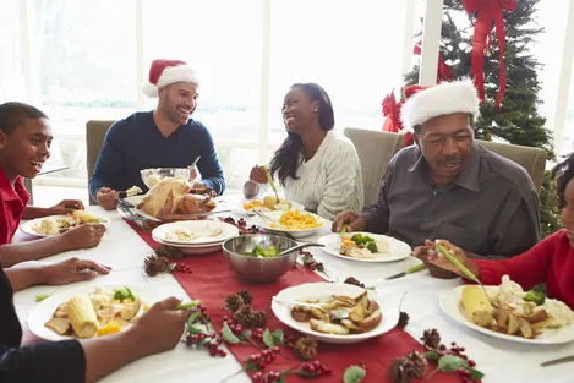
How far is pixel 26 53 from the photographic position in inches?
243

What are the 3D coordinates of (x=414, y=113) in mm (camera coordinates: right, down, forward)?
(570, -352, 2182)

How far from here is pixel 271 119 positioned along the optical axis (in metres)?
6.00

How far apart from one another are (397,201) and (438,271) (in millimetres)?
761

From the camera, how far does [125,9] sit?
5.99 metres

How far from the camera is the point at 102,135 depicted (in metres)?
3.25

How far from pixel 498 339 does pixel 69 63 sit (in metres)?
6.49

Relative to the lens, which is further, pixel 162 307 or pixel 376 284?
pixel 376 284

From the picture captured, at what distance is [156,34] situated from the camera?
599 cm

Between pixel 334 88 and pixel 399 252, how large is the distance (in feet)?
13.9

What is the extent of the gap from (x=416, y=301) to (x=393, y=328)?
25 centimetres

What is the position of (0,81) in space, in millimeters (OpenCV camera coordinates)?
(-3910, -1504, 6376)

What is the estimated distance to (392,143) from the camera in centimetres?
300

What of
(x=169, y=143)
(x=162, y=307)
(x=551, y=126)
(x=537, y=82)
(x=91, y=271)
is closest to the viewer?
(x=162, y=307)

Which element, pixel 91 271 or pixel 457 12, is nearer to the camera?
pixel 91 271

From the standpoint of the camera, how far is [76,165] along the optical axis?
263 inches

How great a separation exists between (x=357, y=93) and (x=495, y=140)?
89.3 inches

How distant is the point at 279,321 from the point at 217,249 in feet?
2.01

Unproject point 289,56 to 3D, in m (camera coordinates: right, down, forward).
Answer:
(0.03, -1.63, 5.80)

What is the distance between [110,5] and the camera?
604 cm

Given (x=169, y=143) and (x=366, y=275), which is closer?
(x=366, y=275)

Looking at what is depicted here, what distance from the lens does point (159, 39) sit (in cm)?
599

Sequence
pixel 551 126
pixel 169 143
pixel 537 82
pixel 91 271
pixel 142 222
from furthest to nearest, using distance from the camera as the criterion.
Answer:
pixel 551 126 > pixel 537 82 > pixel 169 143 > pixel 142 222 > pixel 91 271
